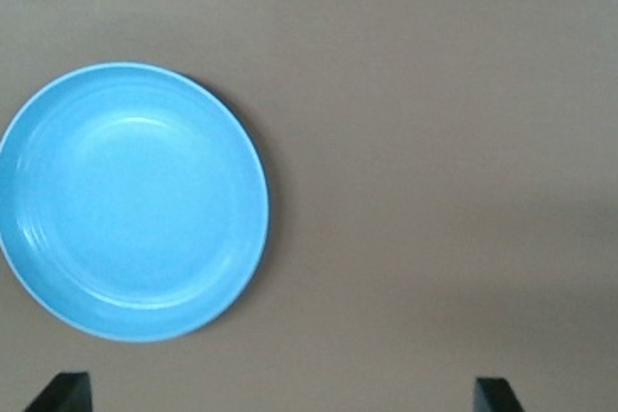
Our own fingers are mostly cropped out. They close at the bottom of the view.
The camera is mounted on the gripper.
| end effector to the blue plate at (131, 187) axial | 31.3 centimetres. |
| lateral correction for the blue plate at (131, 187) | Left. |
